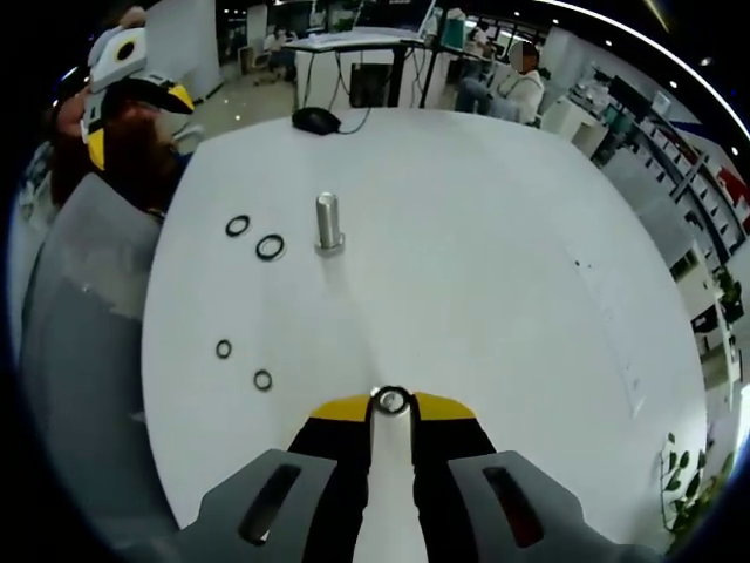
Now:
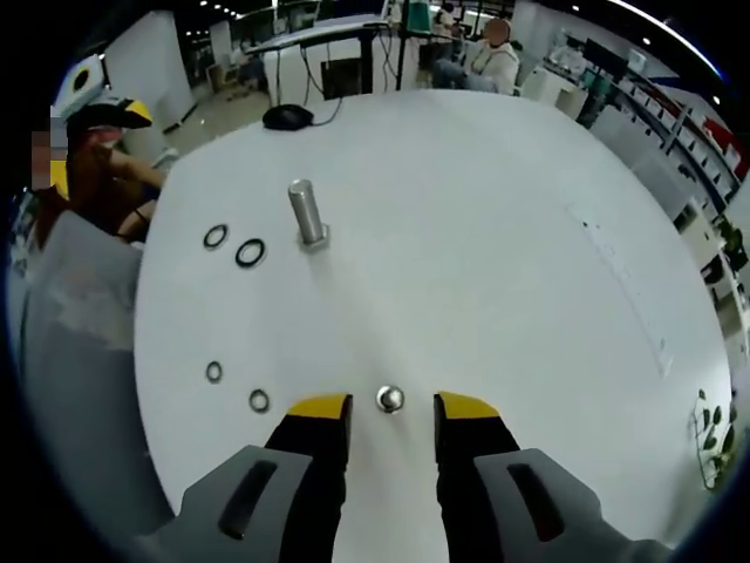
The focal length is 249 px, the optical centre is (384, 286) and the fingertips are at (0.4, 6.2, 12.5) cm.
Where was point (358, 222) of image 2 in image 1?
[371, 234]
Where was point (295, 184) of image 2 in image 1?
[324, 196]
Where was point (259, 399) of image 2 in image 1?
[263, 378]
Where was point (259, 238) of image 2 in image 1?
[279, 235]
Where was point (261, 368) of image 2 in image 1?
[267, 352]
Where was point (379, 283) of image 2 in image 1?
[383, 293]
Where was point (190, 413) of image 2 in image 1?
[194, 384]
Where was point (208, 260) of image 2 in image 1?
[227, 247]
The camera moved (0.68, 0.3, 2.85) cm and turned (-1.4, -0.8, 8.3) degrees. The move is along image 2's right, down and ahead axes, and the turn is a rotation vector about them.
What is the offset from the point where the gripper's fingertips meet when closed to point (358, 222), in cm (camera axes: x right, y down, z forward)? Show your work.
Same point in image 1: (371, 234)
Lens distortion: small
Without the rotation = (371, 234) rotated by (1.4, 0.8, -8.3) degrees = (367, 230)
Shift in x = 367 − 358 = 9 px, too small to triangulate
Depth ≈ 24.1 cm
Right of the camera ≈ -2.7 cm
Down from the camera ≈ -6.4 cm
Offset = (right, down, depth) − fingertips = (-2.7, -6.4, 24.1) − (0.4, 6.2, 12.5) = (-3.1, -12.6, 11.6) cm
Would closing now pinch that exact spot? no
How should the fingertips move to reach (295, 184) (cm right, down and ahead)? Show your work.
Same point in image 1: (324, 196)
Lens distortion: too large to triangulate
Depth ≈ 17.0 cm
Right of the camera ≈ -6.8 cm
Down from the camera ≈ -7.7 cm
Offset = (right, down, depth) − fingertips = (-6.8, -7.7, 17.0) − (0.4, 6.2, 12.5) = (-7.2, -13.9, 4.5) cm
Would closing now pinch that exact spot? no
